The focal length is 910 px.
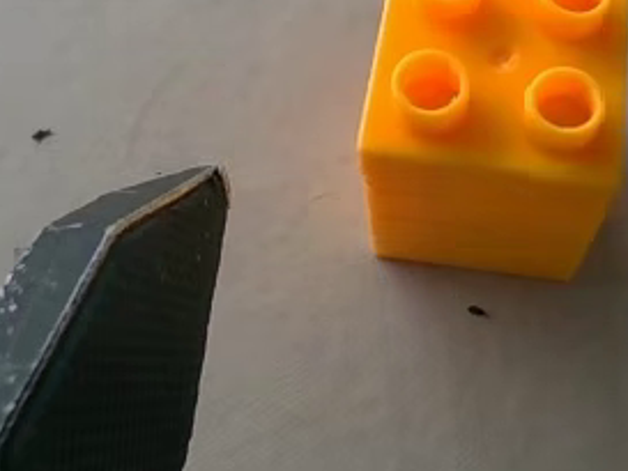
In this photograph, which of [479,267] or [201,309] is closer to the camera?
[201,309]

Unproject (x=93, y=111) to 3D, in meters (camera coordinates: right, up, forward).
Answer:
(-0.034, 0.020, 0.148)

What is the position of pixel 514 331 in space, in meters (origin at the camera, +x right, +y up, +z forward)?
(0.028, -0.014, 0.128)

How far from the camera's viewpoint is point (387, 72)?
10.6 cm

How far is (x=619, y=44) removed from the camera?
0.104m

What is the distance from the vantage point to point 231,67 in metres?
0.148

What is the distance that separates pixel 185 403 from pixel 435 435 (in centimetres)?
4.3

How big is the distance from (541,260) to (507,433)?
0.077 feet

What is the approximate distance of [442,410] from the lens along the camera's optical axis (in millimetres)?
125

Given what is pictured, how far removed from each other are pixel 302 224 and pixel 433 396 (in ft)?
0.105

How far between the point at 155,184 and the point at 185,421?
0.080 ft

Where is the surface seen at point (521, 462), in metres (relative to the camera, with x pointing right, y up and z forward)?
(0.027, -0.030, 0.121)

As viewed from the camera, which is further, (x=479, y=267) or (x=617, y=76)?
(x=479, y=267)

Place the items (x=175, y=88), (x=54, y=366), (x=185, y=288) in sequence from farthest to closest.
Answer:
(x=175, y=88) > (x=185, y=288) > (x=54, y=366)

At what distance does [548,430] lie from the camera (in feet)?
0.400

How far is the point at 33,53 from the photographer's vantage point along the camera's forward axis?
0.502 ft

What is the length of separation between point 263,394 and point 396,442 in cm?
1.9

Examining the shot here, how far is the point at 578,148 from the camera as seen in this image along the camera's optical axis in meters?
0.099

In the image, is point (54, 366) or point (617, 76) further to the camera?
point (617, 76)

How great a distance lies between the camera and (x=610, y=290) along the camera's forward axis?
0.128 m

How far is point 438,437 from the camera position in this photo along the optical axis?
0.123m

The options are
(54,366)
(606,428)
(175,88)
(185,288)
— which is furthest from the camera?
(175,88)
